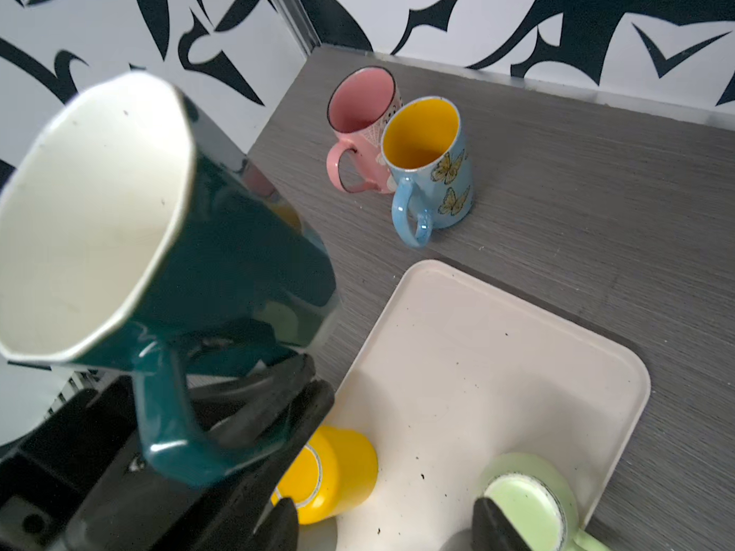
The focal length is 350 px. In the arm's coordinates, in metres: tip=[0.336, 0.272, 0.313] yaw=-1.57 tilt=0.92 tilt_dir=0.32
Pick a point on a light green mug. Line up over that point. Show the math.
Light green mug: pixel (522, 483)
Going straight down, the gripper lands at: (495, 479)
Offset right in the picture ≈ 0.029 m
Offset up in the picture ≈ 0.000 m
Picture right, in the arm's axes = (cos(yaw), sin(yaw)) = (cos(-1.57), sin(-1.57)) = (0.001, -1.000)
Picture up, in the arm's axes = (-sin(yaw), cos(yaw)) = (1.000, 0.001)
Move = offset right * picture right + offset up * picture up = 0.029 * (0.001, -1.000) + 0.000 * (1.000, 0.001) = (0.000, -0.029) m
Target = tip + move = (0.336, 0.272) + (0.000, -0.029) = (0.336, 0.243) m
Length of the move = sqrt(0.000^2 + (-0.029)^2) = 0.029 m
Lined up already (within 0.02 m)? 0.029 >= 0.02, so no
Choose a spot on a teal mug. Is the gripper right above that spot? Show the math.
Teal mug: pixel (157, 271)
Going straight down, the gripper lands at: (495, 479)
Offset right in the picture ≈ -0.036 m
Offset up in the picture ≈ 0.052 m
Picture right, in the arm's axes = (cos(yaw), sin(yaw)) = (cos(-1.57), sin(-1.57)) = (0.001, -1.000)
Picture up, in the arm's axes = (-sin(yaw), cos(yaw)) = (1.000, 0.001)
Move = offset right * picture right + offset up * picture up = -0.036 * (0.001, -1.000) + 0.052 * (1.000, 0.001) = (0.052, 0.036) m
Target = tip + move = (0.336, 0.272) + (0.052, 0.036) = (0.388, 0.308) m
Length of the move = sqrt(0.052^2 + 0.036^2) = 0.063 m
Lined up (within 0.02 m)? 0.063 >= 0.02, so no
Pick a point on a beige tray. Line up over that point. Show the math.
Beige tray: pixel (476, 378)
Going straight down, the gripper lands at: (495, 479)
Offset right in the picture ≈ -0.007 m
Offset up in the picture ≈ 0.094 m
Picture right, in the arm's axes = (cos(yaw), sin(yaw)) = (cos(-1.57), sin(-1.57)) = (0.001, -1.000)
Picture up, in the arm's axes = (-sin(yaw), cos(yaw)) = (1.000, 0.001)
Move = offset right * picture right + offset up * picture up = -0.007 * (0.001, -1.000) + 0.094 * (1.000, 0.001) = (0.094, 0.007) m
Target = tip + move = (0.336, 0.272) + (0.094, 0.007) = (0.430, 0.279) m
Length of the move = sqrt(0.094^2 + 0.007^2) = 0.094 m
Lined up already (within 0.02 m)? 0.094 >= 0.02, so no
